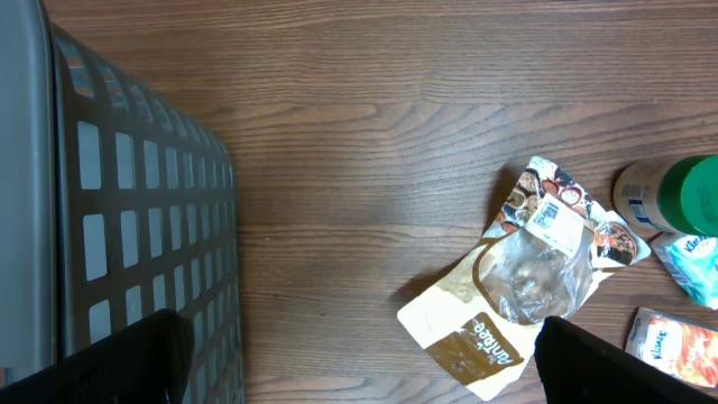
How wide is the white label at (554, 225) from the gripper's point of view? My estimate is 0.048 m.
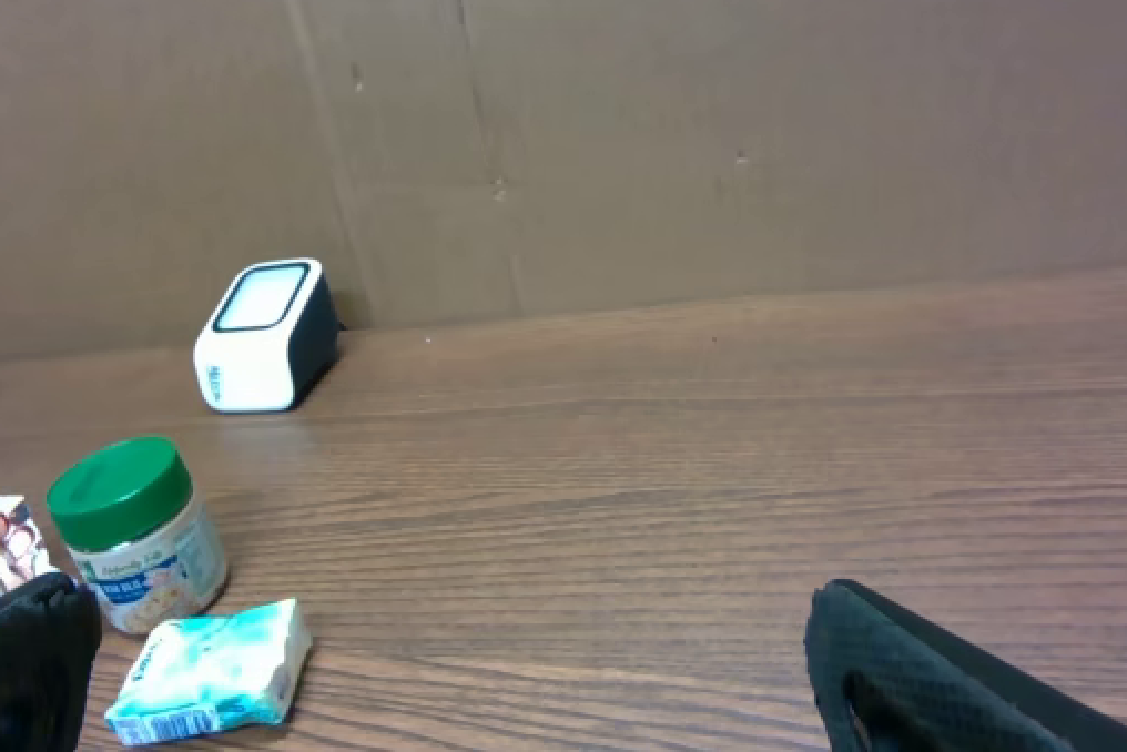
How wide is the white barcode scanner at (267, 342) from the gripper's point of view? My estimate is 0.111 m.
